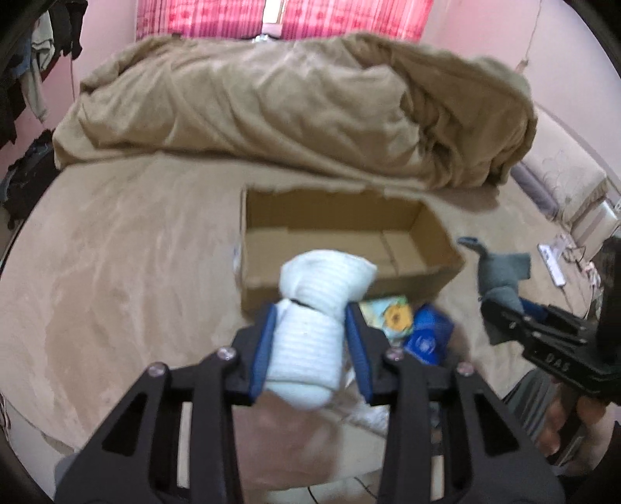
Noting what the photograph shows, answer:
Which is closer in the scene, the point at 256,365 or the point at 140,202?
the point at 256,365

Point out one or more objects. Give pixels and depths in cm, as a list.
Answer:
- crumpled tan blanket [295,109]: 34.9 cm
- beige bed cover [117,271]: 22.0 cm
- blue packet [427,337]: 23.4 cm
- colourful packet [392,316]: 23.4 cm
- open cardboard box [427,271]: 22.0 cm

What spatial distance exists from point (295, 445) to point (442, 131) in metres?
0.58

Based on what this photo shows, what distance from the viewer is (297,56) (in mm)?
434

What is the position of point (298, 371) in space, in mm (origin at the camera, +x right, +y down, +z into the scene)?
(-4, 48, 86)

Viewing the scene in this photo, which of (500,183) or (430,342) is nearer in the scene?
(430,342)

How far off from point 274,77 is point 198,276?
360mm

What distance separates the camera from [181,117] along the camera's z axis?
12.99 inches

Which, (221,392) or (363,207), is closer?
(221,392)

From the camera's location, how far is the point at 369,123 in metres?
0.36

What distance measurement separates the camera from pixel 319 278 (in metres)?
0.12

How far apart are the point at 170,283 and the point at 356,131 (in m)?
0.36

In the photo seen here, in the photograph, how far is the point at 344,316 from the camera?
0.11 metres

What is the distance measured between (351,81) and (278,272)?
1.168 ft

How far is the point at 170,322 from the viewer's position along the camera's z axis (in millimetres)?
206

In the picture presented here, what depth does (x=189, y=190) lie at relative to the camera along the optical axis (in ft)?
1.09

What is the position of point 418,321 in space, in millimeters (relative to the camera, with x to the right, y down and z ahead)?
(127, 82, 245)

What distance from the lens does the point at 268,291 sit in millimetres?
191
